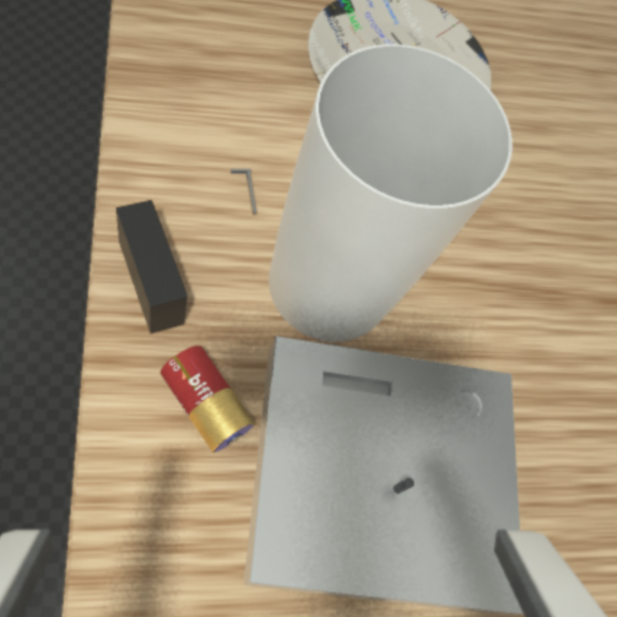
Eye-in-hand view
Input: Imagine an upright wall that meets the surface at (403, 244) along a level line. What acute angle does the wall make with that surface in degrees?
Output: 1
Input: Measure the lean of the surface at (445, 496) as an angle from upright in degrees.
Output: 90
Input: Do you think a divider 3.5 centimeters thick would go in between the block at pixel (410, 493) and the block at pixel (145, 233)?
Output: yep
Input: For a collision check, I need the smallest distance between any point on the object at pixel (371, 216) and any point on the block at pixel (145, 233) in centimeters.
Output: 5.1
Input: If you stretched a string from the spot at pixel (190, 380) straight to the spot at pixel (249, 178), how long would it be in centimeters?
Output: 14.7
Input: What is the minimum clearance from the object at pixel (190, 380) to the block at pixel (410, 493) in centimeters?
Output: 0.5
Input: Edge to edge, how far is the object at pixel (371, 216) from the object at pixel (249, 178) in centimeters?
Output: 2.6
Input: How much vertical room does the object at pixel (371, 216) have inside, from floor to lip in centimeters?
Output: 13.7
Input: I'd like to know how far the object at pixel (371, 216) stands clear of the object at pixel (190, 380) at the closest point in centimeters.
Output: 5.2
